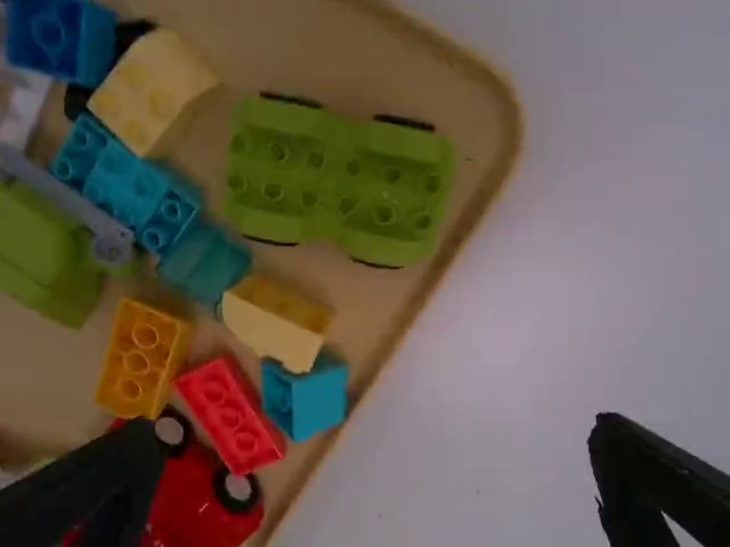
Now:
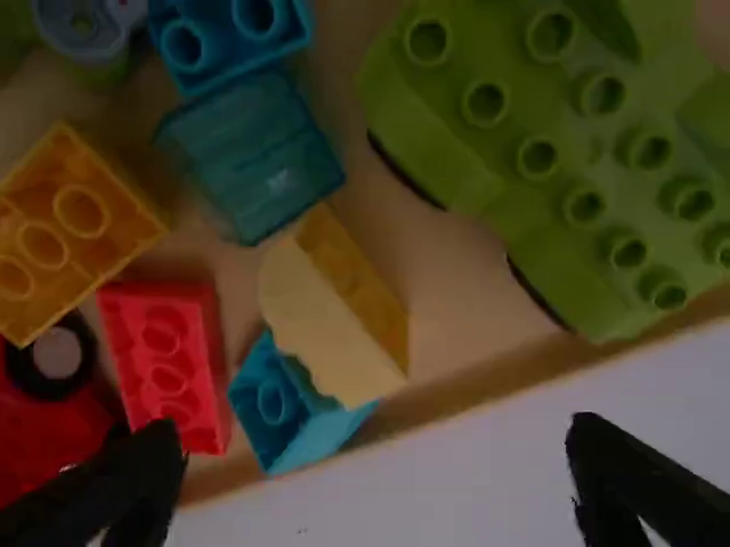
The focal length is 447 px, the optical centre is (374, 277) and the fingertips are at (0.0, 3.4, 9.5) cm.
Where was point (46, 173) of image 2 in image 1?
[125, 326]
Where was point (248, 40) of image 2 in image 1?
[174, 223]
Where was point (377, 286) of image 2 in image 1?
[303, 303]
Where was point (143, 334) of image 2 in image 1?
[204, 395]
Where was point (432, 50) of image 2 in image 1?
[241, 184]
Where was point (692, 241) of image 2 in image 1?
[408, 191]
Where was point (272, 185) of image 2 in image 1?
[219, 277]
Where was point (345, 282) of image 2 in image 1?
[274, 305]
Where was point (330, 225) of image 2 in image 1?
[261, 285]
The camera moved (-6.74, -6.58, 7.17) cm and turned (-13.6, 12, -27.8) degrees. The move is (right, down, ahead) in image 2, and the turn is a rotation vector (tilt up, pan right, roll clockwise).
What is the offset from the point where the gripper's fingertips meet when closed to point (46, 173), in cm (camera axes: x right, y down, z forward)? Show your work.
Same point in image 1: (125, 326)
Lens distortion: small
With the camera's turn undone = (125, 326) rotated by (13.6, -12, 27.8) degrees = (9, 50)
Shift in y = 50 - 173 = -123 px
Pixels from centre = 50 - 277 = -227 px
Depth = (focal length · move down - pixels from centre · move ahead) / shift = (447 · (-6.58) - (-227) · 7.17) / (-123) = (-2941.26 - (-1627.59)) / (-123) = -1313.67 / (-123) = 10.7 cm
Right of the camera = (x - centre x) · depth / focal length = (46 - 374) · 10.7 / 447 = -7.9 cm
Down from the camera = (y - centre y) · depth / focal length = (173 - 277) · 10.7 / 447 = -2.5 cm
From the fingertips = (right, down, depth) - fingertips = (-7.9, -2.5, 10.7) - (0.0, 3.4, 9.5) = (-7.9, -5.9, 1.2) cm
Would closing now pinch that exact spot? no
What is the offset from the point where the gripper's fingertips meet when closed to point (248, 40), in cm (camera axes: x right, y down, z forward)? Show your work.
Same point in image 1: (174, 223)
Lens distortion: small
With the camera's turn undone = (174, 223) rotated by (13.6, -12, 27.8) degrees = (117, -36)
Shift in x = 117 - 248 = -131 px
Pixels from centre = 117 - 374 = -257 px
Depth = (focal length · move right - pixels from centre · move ahead) / shift = (447 · (-6.74) - (-257) · 7.17) / (-131) = (-3012.78 - (-1842.69)) / (-131) = -1170.09 / (-131) = 8.9 cm
Right of the camera = (x - centre x) · depth / focal length = (248 - 374) · 8.9 / 447 = -2.5 cm
Down from the camera = (y - centre y) · depth / focal length = (40 - 277) · 8.9 / 447 = -4.7 cm
From the fingertips = (right, down, depth) - fingertips = (-2.5, -4.7, 8.9) - (0.0, 3.4, 9.5) = (-2.5, -8.1, -0.6) cm
Would closing now pinch that exact spot? no
